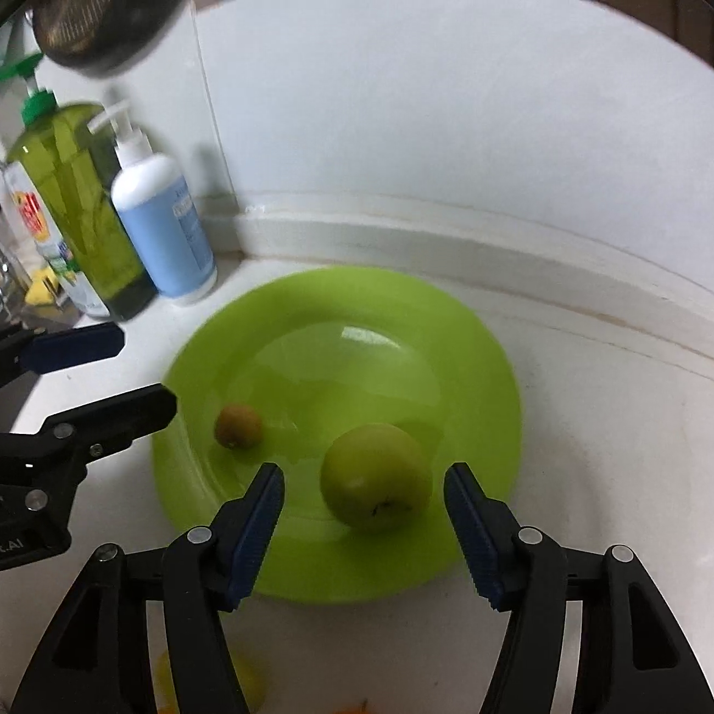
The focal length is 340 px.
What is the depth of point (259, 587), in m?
0.130
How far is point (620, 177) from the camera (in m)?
0.154
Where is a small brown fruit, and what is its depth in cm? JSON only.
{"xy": [238, 422], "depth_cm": 17.2}
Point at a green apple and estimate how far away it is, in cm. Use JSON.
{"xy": [375, 477], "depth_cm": 12.9}
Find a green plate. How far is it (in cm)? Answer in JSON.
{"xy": [330, 350], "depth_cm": 22.5}
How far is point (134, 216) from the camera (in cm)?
18.5
